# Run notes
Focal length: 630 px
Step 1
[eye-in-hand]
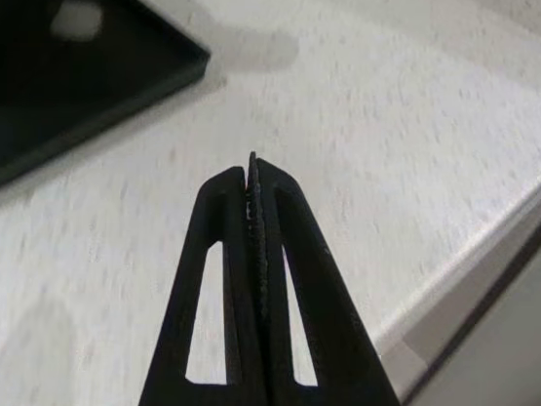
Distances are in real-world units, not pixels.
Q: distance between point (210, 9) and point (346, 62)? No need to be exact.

roughly 0.09 meters

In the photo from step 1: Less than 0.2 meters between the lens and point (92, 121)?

no

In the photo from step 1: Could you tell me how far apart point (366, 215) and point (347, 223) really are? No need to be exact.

roughly 0.01 meters

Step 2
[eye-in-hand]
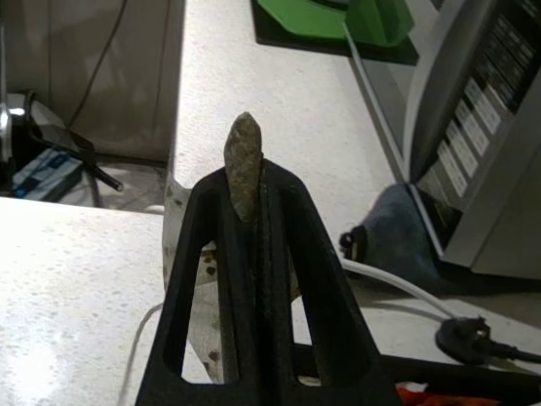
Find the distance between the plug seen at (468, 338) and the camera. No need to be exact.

roughly 0.48 meters

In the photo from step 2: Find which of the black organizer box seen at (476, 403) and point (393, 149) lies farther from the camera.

point (393, 149)

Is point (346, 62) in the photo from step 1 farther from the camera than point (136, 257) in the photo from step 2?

no

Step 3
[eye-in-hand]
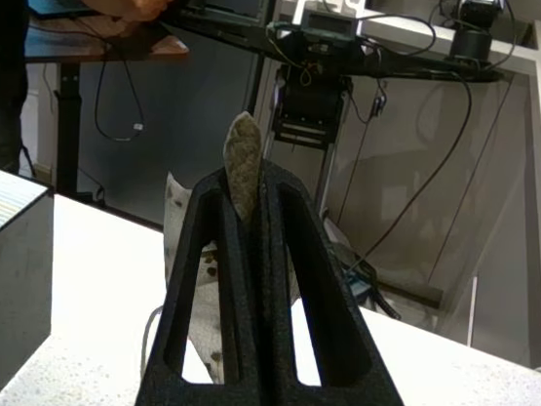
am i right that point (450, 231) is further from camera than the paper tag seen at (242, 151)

yes

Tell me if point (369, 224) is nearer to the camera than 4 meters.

yes

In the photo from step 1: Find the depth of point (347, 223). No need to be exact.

roughly 0.30 meters

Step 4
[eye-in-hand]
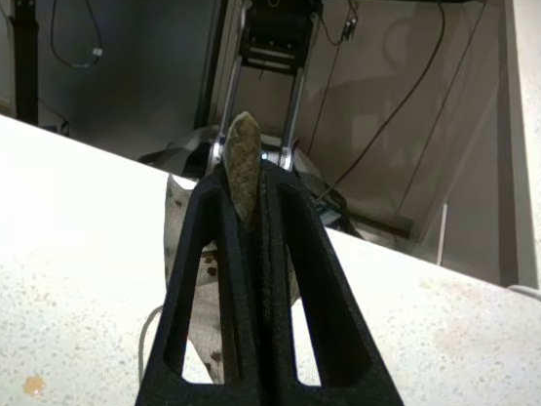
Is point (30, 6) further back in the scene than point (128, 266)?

yes

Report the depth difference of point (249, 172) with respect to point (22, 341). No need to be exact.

roughly -0.32 meters

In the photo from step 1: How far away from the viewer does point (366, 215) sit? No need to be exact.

roughly 0.30 meters

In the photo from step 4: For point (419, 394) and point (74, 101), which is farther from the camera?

point (74, 101)

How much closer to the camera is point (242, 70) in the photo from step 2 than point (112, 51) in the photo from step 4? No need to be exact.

0.91 meters

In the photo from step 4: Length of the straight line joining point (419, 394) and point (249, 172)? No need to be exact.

roughly 0.41 meters

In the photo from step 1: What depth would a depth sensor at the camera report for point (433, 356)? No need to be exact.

roughly 0.74 meters

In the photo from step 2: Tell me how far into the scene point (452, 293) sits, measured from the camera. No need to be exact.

roughly 0.54 meters

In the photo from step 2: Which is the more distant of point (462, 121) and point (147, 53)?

point (147, 53)

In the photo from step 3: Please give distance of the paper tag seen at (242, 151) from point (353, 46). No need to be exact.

roughly 1.22 meters

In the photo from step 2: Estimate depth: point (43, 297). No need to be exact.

roughly 0.46 meters

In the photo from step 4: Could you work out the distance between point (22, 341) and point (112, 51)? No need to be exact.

roughly 1.39 meters

